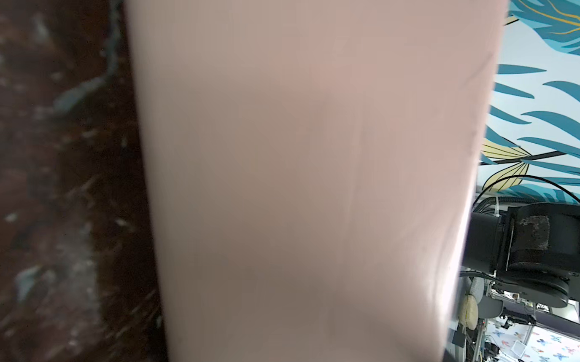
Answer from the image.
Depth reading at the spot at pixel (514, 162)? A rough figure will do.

approximately 564 mm

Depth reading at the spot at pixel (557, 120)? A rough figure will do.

approximately 474 mm

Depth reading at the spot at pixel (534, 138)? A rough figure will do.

approximately 515 mm

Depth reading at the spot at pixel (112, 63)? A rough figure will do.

approximately 68 mm

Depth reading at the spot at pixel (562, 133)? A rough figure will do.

approximately 482 mm

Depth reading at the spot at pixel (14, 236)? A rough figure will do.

approximately 60 mm

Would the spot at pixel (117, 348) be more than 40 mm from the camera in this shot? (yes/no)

yes

